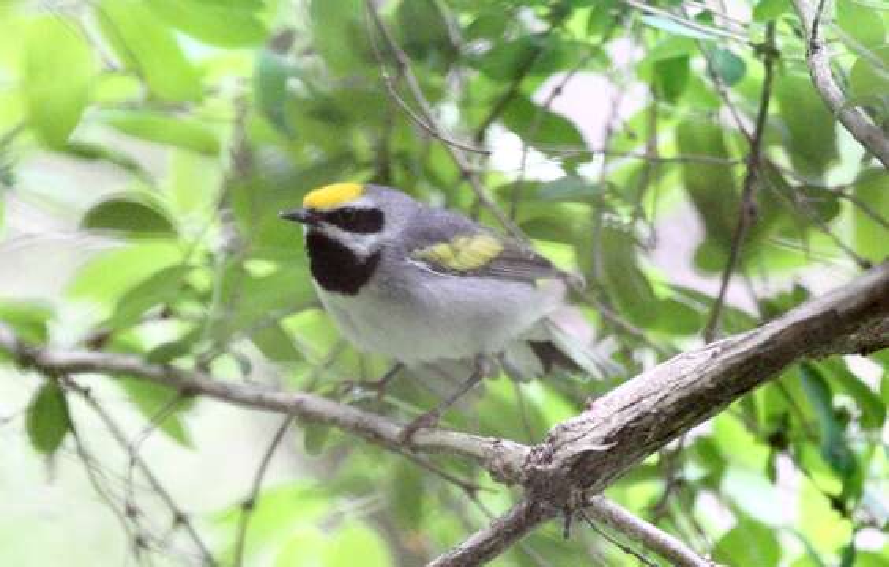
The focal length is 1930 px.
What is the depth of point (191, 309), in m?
0.691
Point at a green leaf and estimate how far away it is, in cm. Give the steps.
Location: (710, 181)
Opposite edges: (695, 120), (724, 263)
Apparent size = sqrt((724 - 695)**2 + (263 - 120)**2) = 146 px
Actual size ~ 5.0 cm
Distance = focal length * actual size / apparent size = 1930 * 5.0 / 146 = 66.1 cm
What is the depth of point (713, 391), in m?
0.479
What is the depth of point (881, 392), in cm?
60.2
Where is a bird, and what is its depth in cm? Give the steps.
Location: (438, 290)
Opposite edges: (281, 214), (612, 372)
Apparent size = sqrt((612 - 281)**2 + (372 - 214)**2) = 367 px
Actual size ~ 12.9 cm
Distance = focal length * actual size / apparent size = 1930 * 12.9 / 367 = 67.8 cm
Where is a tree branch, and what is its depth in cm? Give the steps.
Location: (747, 186)
Opposite edges: (710, 340), (773, 22)
Apparent size = sqrt((773 - 710)**2 + (340 - 22)**2) = 324 px
Actual size ~ 10.2 cm
Distance = focal length * actual size / apparent size = 1930 * 10.2 / 324 = 60.8 cm
